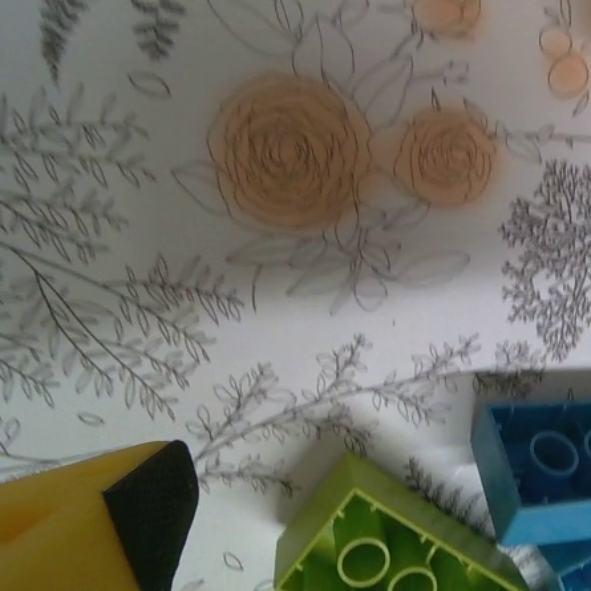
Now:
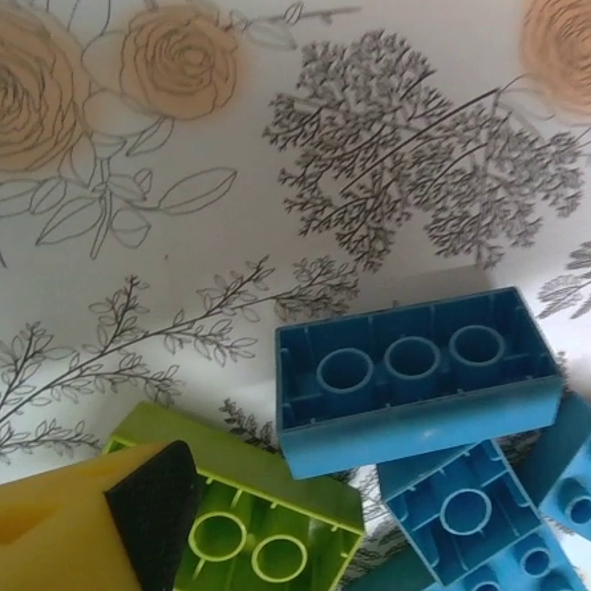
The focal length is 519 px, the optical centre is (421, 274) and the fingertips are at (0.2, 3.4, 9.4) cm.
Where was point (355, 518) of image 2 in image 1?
[524, 586]
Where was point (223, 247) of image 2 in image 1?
[443, 321]
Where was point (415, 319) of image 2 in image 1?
out of view
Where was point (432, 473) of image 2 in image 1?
out of view
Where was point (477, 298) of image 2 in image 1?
out of view
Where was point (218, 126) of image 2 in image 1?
[464, 217]
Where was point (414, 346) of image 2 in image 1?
out of view
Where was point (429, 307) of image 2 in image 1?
out of view
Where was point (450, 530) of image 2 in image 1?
out of view
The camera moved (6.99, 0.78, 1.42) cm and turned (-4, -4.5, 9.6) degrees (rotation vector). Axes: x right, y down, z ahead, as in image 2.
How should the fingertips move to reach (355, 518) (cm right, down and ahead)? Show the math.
Match in image 1: (524, 586)
Lens distortion: small
Without the rotation = (524, 586) rotated by (4, 4.5, -9.6) degrees = (610, 521)
Shift in x = 610 − 355 = 255 px
Pixels from centre = 610 − 421 = 189 px
Depth = (focal length × move right − pixels from centre × move ahead) ÷ shift = (519 × 6.99 − 189 × 1.42) ÷ 255 = (3627.81 − 268.38) ÷ 255 = 3359.43 ÷ 255 = 13.2 cm
Right of the camera = (x − centre x) × depth ÷ focal length = (355 − 421) × 13.2 ÷ 519 = -1.7 cm
Down from the camera = (y − centre y) × depth ÷ focal length = (518 − 274) × 13.2 ÷ 519 = 6.2 cm
Offset = (right, down, depth) − fingertips = (-1.7, 6.2, 13.2) − (0.2, 3.4, 9.4) = (-1.9, 2.8, 3.8) cm
Between the fingers? no
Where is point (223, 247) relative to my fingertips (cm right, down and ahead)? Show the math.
Match in image 1: (443, 321)
Lens distortion: small
Without the rotation = (443, 321) rotated by (4, 4.5, -9.6) degrees = (488, 277)
Shift in x = 488 − 223 = 265 px
Pixels from centre = 488 − 421 = 67 px
Depth = (focal length × move right − pixels from centre × move ahead) ÷ shift = (519 × 6.99 − 67 × 1.42) ÷ 265 = (3627.81 − 95.14) ÷ 265 = 3532.67 ÷ 265 = 13.3 cm
Right of the camera = (x − centre x) × depth ÷ focal length = (223 − 421) × 13.3 ÷ 519 = -5.1 cm
Down from the camera = (y − centre y) × depth ÷ focal length = (247 − 274) × 13.3 ÷ 519 = -0.7 cm
Offset = (right, down, depth) − fingertips = (-5.1, -0.7, 13.3) − (0.2, 3.4, 9.4) = (-5.3, -4.1, 3.9) cm
Between the fingers? no
